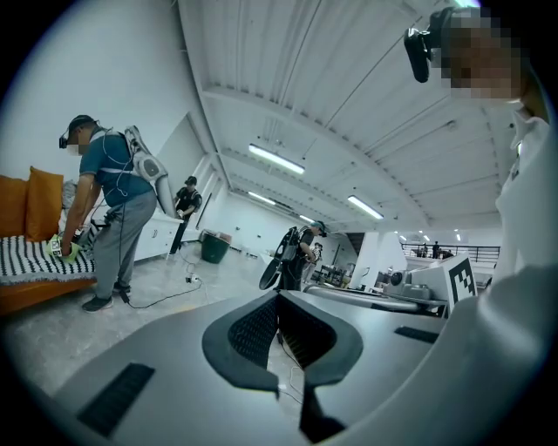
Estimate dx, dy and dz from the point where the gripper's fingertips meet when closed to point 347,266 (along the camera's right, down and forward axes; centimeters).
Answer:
(253.4, 153.2, 419.2)

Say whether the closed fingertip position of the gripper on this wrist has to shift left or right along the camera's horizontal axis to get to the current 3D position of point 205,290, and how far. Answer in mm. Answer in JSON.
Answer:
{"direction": "left", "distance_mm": 1054}

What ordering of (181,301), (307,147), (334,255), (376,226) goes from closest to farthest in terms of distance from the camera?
1. (181,301)
2. (307,147)
3. (376,226)
4. (334,255)

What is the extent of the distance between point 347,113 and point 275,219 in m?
3.937

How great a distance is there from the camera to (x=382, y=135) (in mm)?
1309

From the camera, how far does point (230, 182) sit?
15.073ft

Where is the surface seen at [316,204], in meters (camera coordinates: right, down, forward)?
(1.353, -0.657, 4.351)

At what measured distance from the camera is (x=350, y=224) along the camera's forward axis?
14.051 ft

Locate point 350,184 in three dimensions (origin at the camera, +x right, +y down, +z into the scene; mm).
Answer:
(1649, -892, 2689)

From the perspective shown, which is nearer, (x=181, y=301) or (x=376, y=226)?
(x=181, y=301)

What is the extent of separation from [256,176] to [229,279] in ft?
10.114

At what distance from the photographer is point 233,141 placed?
8.829 feet

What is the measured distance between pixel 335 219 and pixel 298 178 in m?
2.211

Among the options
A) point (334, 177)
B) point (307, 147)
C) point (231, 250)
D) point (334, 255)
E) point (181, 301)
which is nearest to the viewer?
point (181, 301)

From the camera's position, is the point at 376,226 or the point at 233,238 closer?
the point at 376,226

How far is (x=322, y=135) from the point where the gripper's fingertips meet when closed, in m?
2.102

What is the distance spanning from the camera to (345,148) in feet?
5.543

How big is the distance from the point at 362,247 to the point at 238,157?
468.9 cm

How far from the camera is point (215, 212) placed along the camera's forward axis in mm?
4657

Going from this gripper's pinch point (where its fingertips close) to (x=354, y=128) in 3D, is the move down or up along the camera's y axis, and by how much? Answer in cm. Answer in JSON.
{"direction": "up", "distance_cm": 138.3}

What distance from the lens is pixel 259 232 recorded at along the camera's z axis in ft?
15.812

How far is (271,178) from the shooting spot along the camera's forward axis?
3.759 m

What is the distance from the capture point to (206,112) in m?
1.715

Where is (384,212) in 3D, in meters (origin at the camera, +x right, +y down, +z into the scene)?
(2.955, -0.288, 3.010)

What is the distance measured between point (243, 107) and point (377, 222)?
14.858 feet

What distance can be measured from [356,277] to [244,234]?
13.634 feet

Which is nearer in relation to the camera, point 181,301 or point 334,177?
point 181,301
